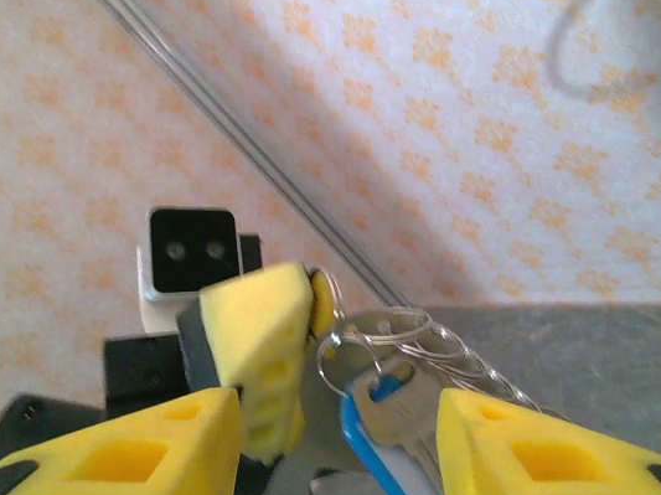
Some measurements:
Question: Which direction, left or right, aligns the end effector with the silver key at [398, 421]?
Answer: Right

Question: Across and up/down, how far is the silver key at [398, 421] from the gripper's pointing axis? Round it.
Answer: Right 2cm, then down 4cm

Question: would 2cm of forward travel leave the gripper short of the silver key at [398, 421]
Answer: Yes

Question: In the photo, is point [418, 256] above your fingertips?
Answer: Yes

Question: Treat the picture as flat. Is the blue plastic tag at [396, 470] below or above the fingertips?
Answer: Below

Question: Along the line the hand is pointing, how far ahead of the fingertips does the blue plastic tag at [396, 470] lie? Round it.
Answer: 2cm

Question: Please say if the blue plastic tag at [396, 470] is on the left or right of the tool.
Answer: Right

